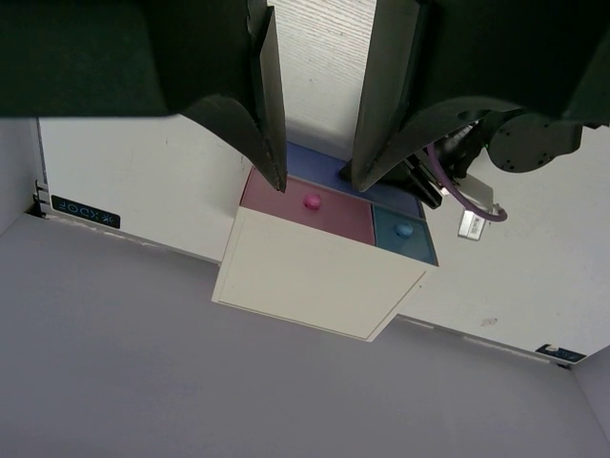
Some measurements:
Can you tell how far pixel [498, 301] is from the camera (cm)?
69.4 cm
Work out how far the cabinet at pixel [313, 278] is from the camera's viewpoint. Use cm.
44.2 cm
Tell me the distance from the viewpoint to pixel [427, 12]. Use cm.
7.0 cm
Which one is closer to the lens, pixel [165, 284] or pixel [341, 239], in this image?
pixel [341, 239]
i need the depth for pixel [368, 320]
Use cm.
49.0 cm
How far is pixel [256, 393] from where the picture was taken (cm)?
56.9 cm
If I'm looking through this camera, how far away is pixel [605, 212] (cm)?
54.4 cm
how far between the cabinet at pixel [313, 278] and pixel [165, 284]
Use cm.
32.5 cm
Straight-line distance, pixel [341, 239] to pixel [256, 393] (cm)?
31.9 cm
